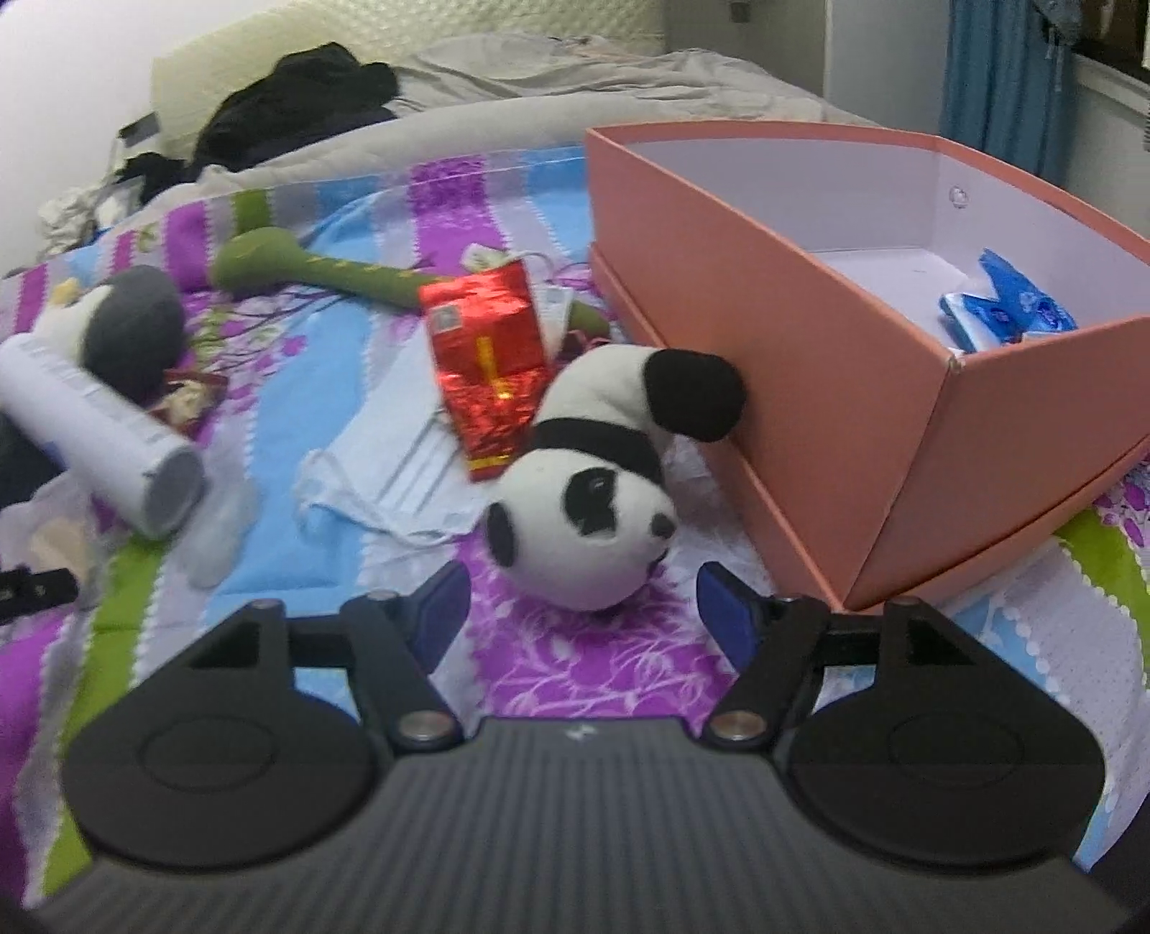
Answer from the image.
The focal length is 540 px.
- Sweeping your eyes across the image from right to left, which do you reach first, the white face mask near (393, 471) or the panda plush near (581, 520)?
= the panda plush
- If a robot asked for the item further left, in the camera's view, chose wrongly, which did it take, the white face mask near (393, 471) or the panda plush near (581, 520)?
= the panda plush
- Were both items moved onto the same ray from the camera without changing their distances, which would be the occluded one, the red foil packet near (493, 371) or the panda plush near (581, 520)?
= the red foil packet
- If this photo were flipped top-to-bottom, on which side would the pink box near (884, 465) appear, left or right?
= right
